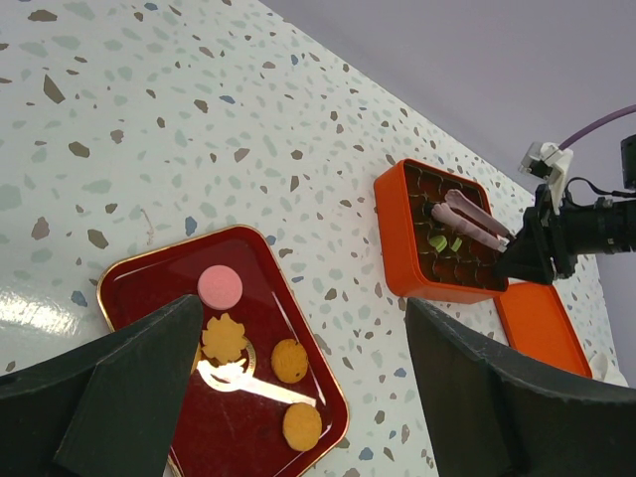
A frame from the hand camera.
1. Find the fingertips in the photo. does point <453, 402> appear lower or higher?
Lower.
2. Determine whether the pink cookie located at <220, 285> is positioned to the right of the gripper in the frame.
No.
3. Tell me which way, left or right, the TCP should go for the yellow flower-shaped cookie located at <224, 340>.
Left.
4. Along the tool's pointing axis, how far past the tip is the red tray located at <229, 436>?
2 cm.
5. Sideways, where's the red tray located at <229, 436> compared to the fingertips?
Left: 8 cm.
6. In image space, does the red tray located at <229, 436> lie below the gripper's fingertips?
Yes.
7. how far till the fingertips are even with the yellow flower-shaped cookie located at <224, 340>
9 cm.
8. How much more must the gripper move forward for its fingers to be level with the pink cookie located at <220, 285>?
14 cm.
